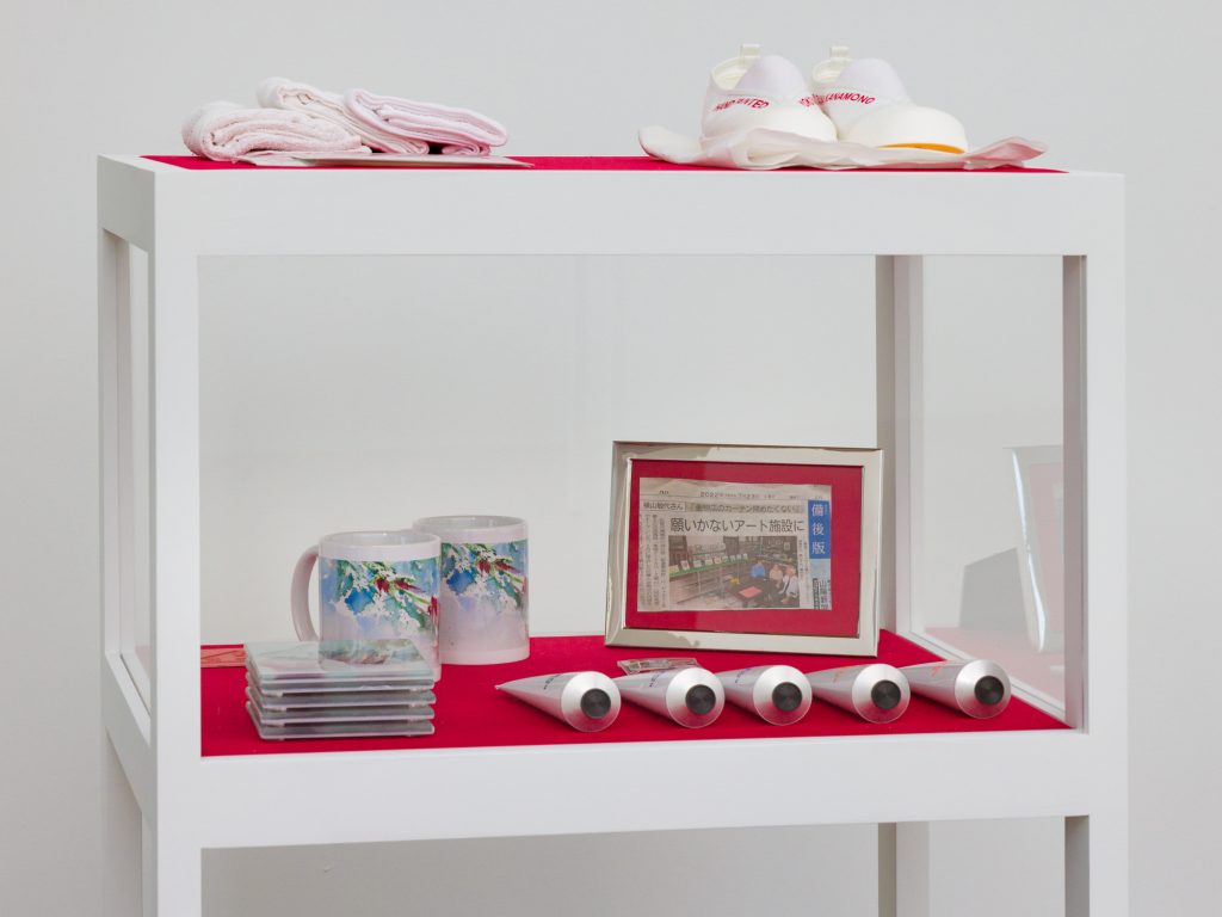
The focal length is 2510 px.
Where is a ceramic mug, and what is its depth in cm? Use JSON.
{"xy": [371, 590], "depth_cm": 180.8}
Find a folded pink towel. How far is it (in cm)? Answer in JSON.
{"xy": [263, 134], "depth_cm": 165.7}
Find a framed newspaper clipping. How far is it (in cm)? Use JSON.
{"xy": [744, 548], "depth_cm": 193.7}
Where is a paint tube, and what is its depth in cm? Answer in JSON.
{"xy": [571, 697], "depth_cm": 167.6}
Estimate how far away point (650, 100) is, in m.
2.553
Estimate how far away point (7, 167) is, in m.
2.458
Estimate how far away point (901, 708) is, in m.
1.706
